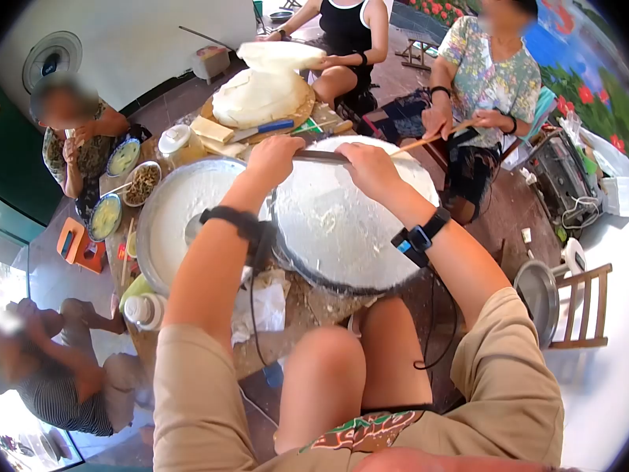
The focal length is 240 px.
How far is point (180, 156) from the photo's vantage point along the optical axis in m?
0.58

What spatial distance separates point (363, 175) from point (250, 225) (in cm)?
18.2

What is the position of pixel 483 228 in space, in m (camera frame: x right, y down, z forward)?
(0.931, -0.053, 1.093)

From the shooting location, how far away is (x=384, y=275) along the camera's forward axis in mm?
446

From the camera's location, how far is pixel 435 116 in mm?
507

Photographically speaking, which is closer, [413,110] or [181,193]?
[181,193]

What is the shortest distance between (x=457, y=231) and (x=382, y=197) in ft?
0.40

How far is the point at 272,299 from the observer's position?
0.53m

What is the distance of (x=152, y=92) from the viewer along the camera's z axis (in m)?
1.49

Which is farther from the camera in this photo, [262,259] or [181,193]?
[181,193]

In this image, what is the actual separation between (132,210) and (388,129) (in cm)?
95.5

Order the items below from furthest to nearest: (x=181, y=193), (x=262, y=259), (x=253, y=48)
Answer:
(x=253, y=48), (x=181, y=193), (x=262, y=259)

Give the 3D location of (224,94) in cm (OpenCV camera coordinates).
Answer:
(-33.5, -54.0, 75.6)

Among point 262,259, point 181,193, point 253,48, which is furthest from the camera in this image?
point 253,48

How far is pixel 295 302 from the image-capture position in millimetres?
574

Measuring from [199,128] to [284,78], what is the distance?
34.6 centimetres

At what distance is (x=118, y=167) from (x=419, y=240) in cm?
98.2

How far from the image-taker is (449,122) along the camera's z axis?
0.51 metres

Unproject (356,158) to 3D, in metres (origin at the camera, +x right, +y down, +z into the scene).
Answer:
(0.063, -0.118, 0.351)

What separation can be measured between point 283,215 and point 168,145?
400 millimetres

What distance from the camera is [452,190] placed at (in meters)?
0.74

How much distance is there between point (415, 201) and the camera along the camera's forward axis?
0.33 m
